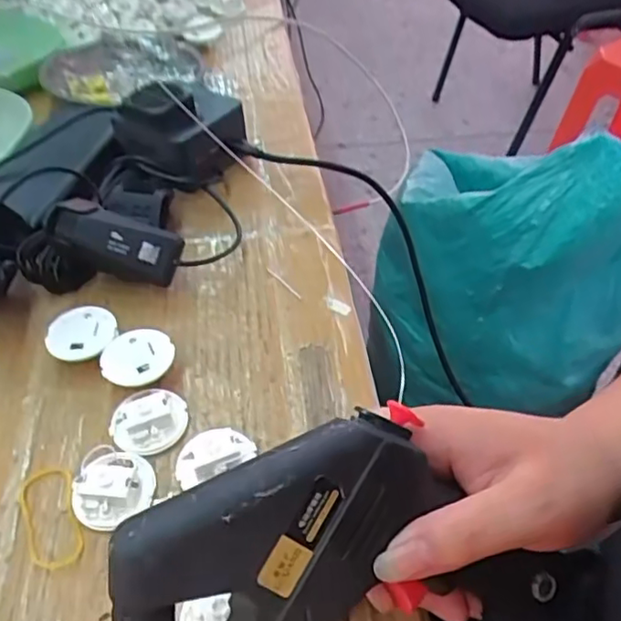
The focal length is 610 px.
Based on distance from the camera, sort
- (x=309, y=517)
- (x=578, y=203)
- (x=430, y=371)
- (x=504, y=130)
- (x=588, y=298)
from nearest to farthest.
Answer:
(x=309, y=517) < (x=578, y=203) < (x=588, y=298) < (x=430, y=371) < (x=504, y=130)

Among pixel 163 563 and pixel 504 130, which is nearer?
pixel 163 563

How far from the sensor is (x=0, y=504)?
29.5 centimetres

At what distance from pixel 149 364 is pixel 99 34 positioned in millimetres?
424

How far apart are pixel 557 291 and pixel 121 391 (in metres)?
0.519

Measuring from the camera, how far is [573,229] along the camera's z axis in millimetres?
617

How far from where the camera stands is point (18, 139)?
50.3 centimetres

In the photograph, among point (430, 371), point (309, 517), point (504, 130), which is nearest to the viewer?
point (309, 517)

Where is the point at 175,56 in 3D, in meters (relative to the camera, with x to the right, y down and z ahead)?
(-0.132, -0.250, 0.601)

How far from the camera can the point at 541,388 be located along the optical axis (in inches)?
29.96

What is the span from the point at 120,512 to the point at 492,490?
0.554ft

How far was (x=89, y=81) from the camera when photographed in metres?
0.562

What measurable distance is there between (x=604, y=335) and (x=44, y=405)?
641mm

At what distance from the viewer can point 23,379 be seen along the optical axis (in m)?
0.349

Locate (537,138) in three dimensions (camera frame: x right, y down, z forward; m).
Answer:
(0.688, -0.522, 1.853)

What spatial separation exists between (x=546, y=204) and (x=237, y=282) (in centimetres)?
38.9

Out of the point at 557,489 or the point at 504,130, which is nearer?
the point at 557,489

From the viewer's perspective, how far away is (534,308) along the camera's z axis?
693mm

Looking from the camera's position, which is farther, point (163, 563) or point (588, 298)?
point (588, 298)

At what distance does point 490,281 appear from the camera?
27.17 inches

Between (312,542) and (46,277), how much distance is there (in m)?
0.267

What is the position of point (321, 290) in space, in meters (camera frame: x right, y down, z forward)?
(0.007, -0.012, 0.385)

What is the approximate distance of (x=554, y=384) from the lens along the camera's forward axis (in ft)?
2.493
